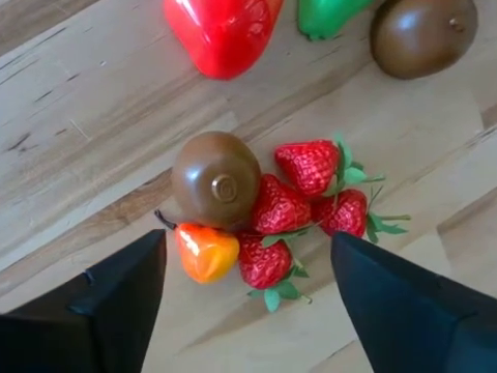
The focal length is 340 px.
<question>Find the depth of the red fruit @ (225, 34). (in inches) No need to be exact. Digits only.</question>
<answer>6</answer>
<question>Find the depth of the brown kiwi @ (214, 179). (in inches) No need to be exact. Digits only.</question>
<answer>6</answer>
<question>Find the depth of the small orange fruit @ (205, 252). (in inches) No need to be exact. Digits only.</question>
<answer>7</answer>
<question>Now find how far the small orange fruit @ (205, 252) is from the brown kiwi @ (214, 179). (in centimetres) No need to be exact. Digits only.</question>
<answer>4</answer>
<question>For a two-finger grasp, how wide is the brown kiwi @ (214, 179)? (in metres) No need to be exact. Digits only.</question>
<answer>0.04</answer>
